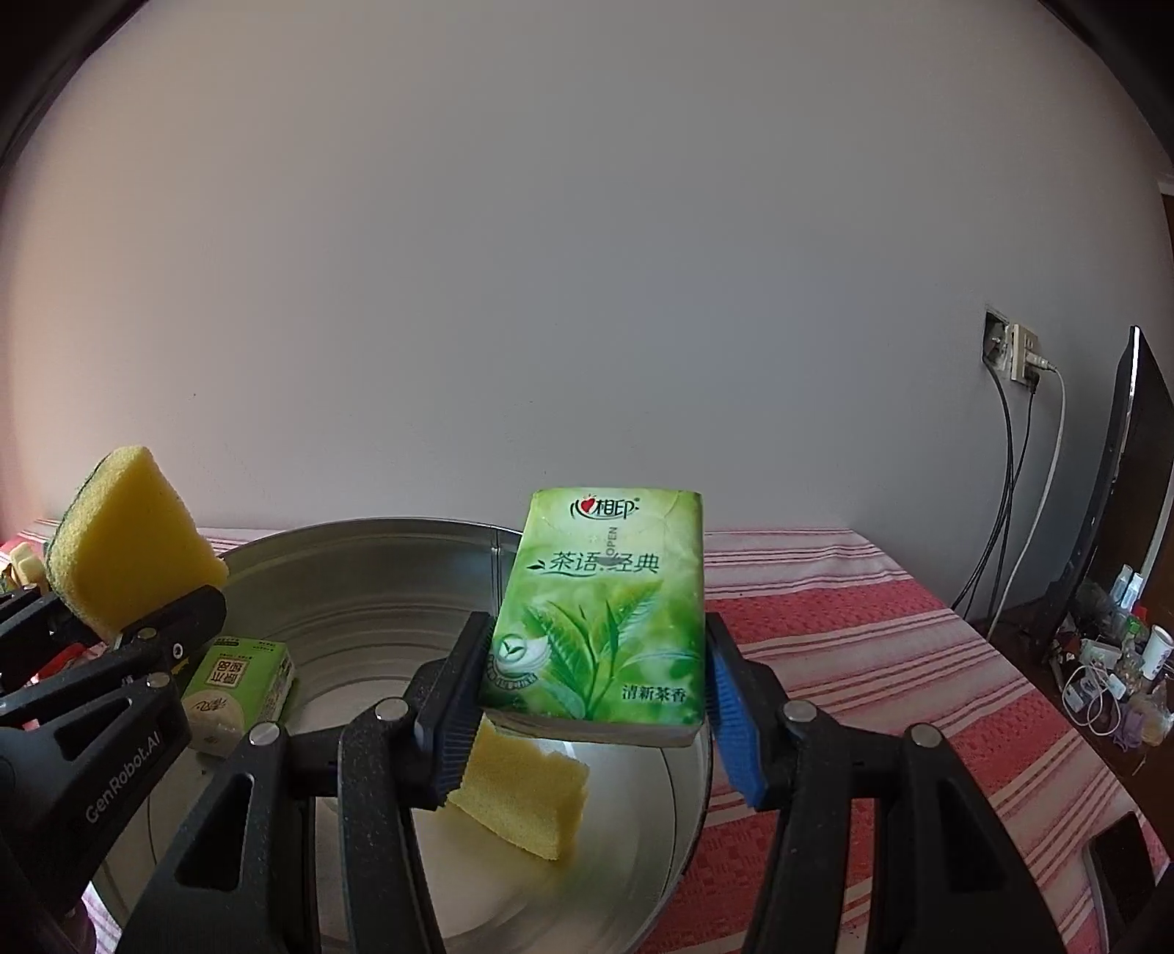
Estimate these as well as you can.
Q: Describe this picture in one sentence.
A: A black gripper holds up a green pack with Chinese writing over a metal basin on a red and white striped cloth, while another gripper on the left holds a yellow sponge.
Q: width of the green tissue pack at x=602, y=609, in centimeters? Use a full sentence.
A: Width-wise, the green tissue pack at x=602, y=609 comes in at 5.0 centimetres.
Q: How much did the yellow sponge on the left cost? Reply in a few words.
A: Can't tell from the photo.
Q: Depth-wise, which is further back, the round silver metal basin at x=352, y=587 or the green tissue pack at x=602, y=609? Use a full sentence.
A: Of the round silver metal basin at x=352, y=587 and the green tissue pack at x=602, y=609, the one sitting further away is the round silver metal basin.
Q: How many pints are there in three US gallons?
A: There are 24 US pints in three US gallons.
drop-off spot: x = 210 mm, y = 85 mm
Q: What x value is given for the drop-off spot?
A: The x value given for the drop-off spot is 210 mm.
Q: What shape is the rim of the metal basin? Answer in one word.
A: Round
